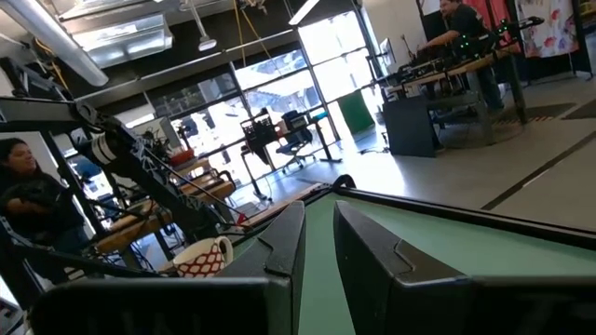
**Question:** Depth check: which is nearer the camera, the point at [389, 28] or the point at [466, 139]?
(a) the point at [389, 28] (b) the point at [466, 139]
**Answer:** (b)

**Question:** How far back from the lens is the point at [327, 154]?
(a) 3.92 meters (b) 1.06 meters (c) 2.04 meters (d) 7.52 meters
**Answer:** (a)

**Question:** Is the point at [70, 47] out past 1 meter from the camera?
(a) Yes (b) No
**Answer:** (a)

